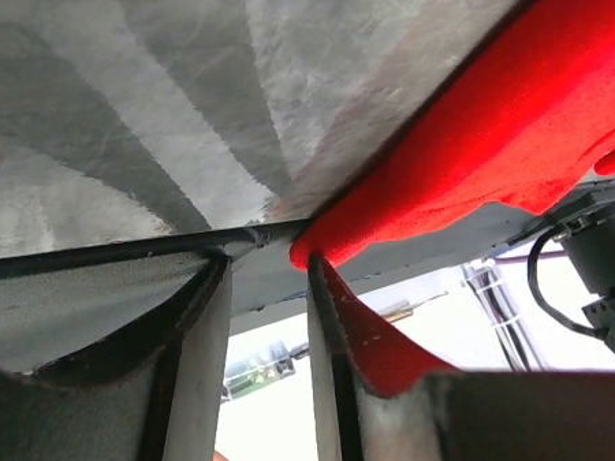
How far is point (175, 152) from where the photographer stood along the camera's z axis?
0.081m

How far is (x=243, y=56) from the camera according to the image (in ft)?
0.214

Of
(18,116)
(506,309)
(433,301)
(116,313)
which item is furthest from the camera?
(433,301)

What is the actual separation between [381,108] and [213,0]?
50mm

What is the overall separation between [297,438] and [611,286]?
57.8cm

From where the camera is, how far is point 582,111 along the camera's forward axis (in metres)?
0.140

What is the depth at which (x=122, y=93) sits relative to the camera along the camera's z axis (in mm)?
62

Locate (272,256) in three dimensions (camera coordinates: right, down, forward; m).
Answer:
(-0.011, 0.008, 0.161)

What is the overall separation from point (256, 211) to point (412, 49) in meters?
0.056

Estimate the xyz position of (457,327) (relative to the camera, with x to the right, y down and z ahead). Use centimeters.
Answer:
(23.7, 15.3, 86.5)

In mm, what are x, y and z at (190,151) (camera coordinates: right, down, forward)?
(-18, -12, 83)

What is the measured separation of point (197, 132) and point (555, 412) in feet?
0.198

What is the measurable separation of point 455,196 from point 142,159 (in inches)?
4.17

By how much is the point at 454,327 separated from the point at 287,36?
0.856 metres

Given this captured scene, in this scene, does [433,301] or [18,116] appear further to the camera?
[433,301]

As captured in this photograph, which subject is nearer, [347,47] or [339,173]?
[347,47]

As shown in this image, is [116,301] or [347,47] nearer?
[347,47]

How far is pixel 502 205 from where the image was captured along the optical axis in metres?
0.261

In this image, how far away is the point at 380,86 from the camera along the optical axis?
89mm

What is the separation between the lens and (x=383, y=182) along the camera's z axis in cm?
12.5

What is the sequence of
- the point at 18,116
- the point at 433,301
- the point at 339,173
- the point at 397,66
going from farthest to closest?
the point at 433,301 > the point at 339,173 > the point at 397,66 > the point at 18,116

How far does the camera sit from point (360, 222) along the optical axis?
13.5 centimetres

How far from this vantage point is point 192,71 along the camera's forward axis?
0.209 feet
